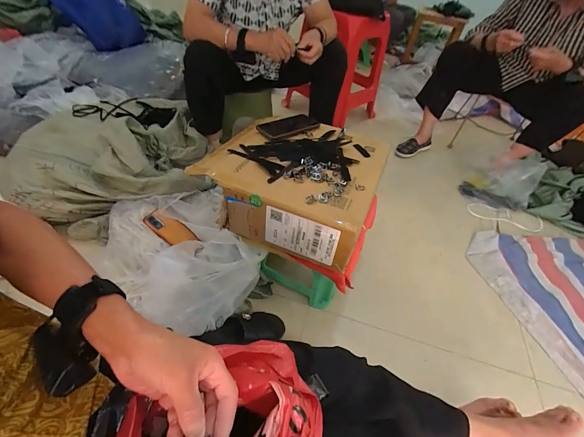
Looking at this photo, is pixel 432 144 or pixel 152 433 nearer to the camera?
pixel 152 433

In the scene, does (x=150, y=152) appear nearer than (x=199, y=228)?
No

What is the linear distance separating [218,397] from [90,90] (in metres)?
1.44

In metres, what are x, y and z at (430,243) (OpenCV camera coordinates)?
(0.459, 0.085, 0.963)

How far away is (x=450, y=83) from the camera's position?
1242 millimetres

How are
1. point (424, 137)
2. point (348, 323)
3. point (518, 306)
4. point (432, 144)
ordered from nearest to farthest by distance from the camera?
1. point (348, 323)
2. point (518, 306)
3. point (424, 137)
4. point (432, 144)

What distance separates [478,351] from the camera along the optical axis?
0.75m

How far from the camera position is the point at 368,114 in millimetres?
1593

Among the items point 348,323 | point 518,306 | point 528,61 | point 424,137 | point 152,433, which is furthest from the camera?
point 424,137

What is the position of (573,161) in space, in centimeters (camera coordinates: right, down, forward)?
(132.4, -27.0, 136.2)

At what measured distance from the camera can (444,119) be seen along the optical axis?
168.8 cm

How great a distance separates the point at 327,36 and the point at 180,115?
1.845 feet

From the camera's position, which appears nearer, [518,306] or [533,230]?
[518,306]

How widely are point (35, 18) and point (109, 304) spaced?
198.4 centimetres

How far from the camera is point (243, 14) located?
0.93 m

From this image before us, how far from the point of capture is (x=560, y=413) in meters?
0.52

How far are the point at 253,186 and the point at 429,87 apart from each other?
43.79 inches

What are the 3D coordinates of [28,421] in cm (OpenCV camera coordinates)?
(-23.1, 17.8, 25.4)

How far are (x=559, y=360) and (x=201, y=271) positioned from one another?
96.0cm

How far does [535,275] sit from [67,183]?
4.784 ft

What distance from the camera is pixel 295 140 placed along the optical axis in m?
0.71

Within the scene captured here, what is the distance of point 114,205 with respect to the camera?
2.668ft

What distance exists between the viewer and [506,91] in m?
1.24
